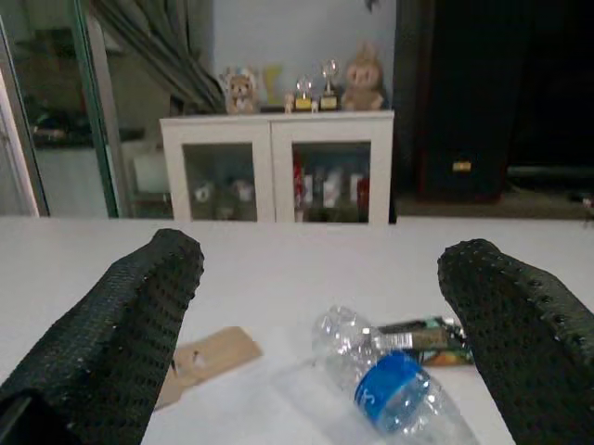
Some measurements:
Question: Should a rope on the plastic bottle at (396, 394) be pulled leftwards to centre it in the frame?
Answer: yes

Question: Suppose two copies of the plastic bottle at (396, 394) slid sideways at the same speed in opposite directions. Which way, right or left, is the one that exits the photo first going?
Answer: right

